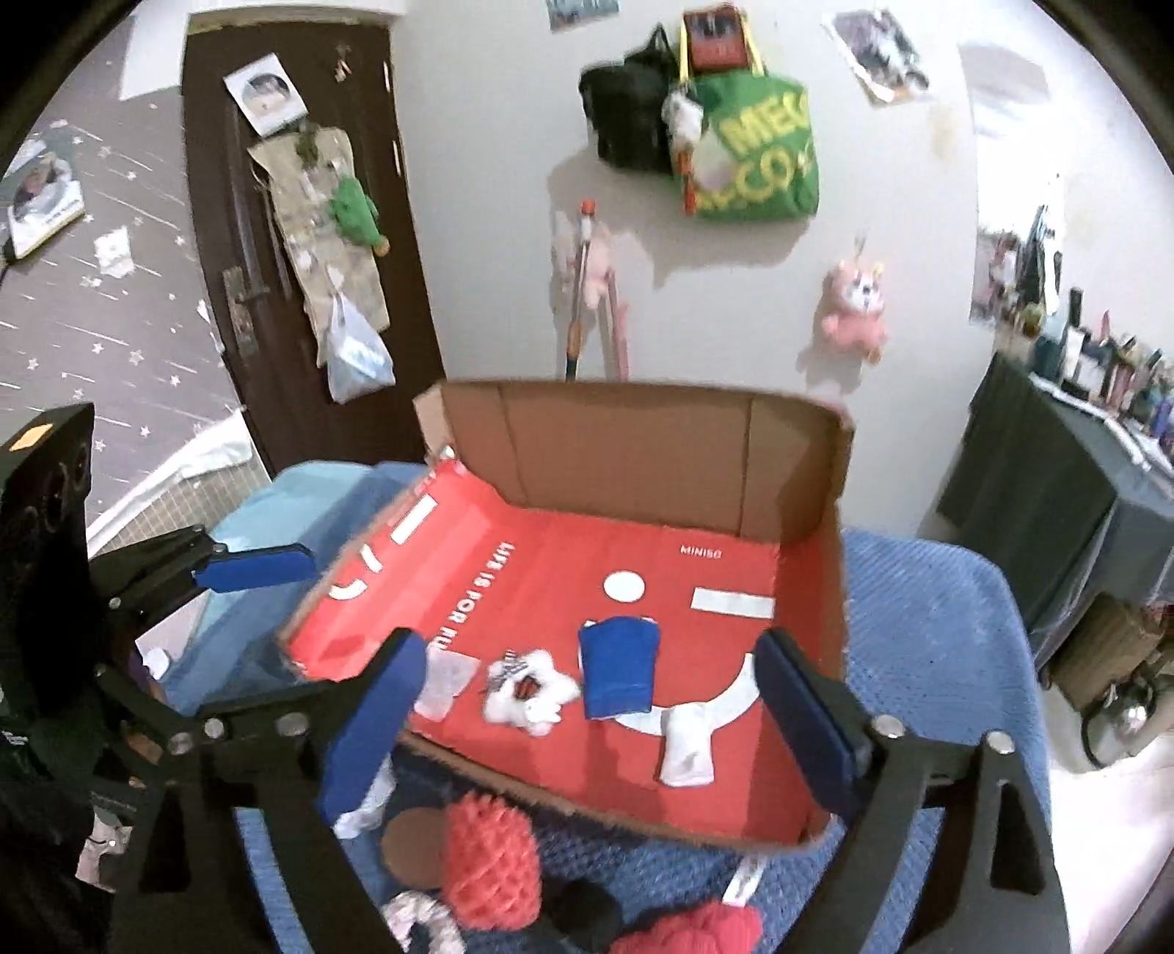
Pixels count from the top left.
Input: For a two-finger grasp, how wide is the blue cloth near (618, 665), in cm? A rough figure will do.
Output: I'd put it at 5 cm.
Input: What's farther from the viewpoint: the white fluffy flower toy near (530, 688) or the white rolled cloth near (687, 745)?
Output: The white fluffy flower toy is deeper.
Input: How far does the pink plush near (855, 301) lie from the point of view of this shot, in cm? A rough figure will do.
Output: Its depth is about 84 cm.
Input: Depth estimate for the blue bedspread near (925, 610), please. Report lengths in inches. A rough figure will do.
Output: Roughly 11 in from the viewpoint.
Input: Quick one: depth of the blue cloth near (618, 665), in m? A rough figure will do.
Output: That's 0.28 m.
